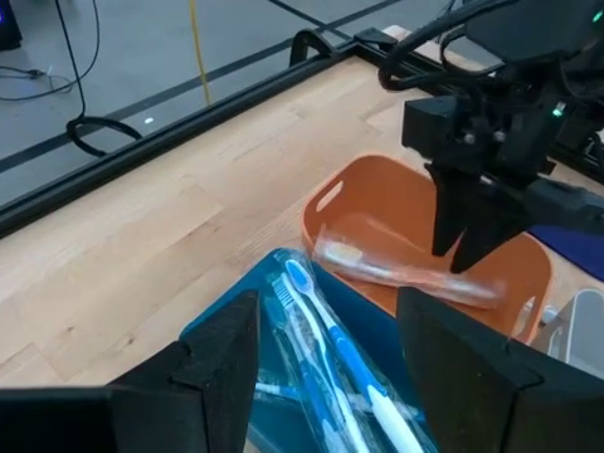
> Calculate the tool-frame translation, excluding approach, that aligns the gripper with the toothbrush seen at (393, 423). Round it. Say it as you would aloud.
right by two inches / down by five inches
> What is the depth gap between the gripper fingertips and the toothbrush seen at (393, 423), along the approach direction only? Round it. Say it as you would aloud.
four inches
